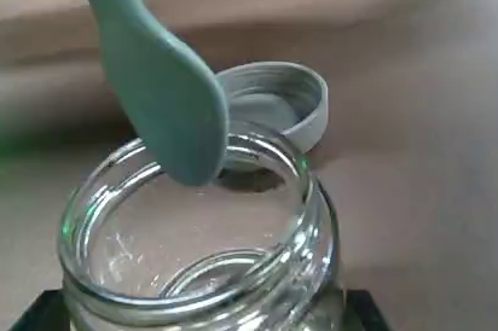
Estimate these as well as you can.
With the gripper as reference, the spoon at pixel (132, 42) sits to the left.
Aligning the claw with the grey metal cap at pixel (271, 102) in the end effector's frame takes 2.9 cm right and 5.6 cm up.
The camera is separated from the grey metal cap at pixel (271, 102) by 28.2 cm.
